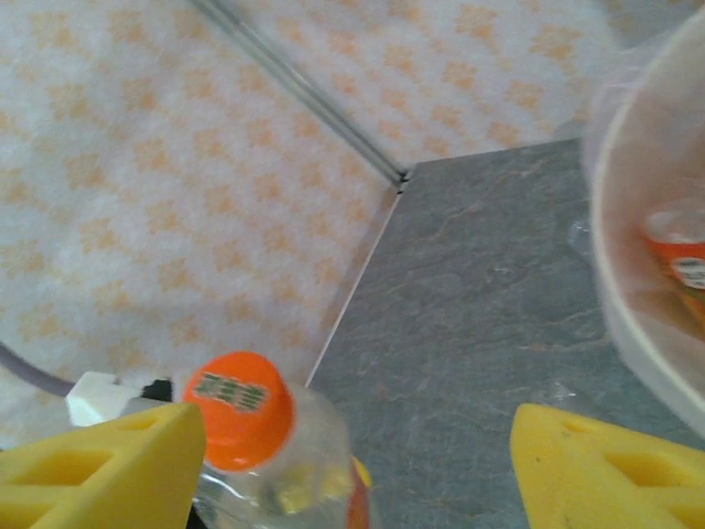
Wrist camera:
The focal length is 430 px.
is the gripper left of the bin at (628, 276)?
yes

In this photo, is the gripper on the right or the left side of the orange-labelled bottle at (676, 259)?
left

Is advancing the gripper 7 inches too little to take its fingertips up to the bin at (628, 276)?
no

